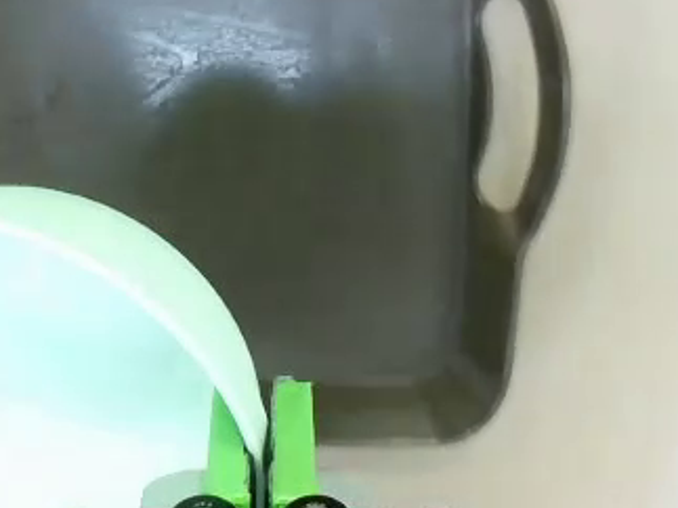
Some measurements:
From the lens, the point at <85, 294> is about 14.5 centimetres away.
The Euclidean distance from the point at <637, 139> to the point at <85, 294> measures 24.9 centimetres.
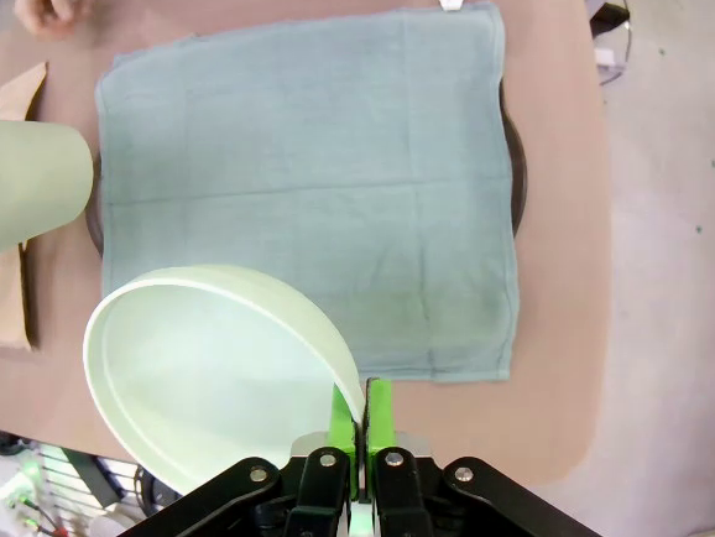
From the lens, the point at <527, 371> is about 40.1 centimetres away.
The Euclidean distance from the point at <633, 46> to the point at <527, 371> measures 134.6 centimetres.
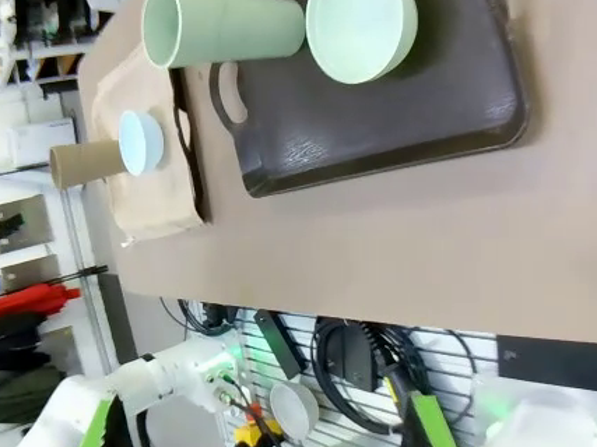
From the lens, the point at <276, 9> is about 50.6 centimetres away.
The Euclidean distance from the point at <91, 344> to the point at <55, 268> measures 74.5 centimetres.
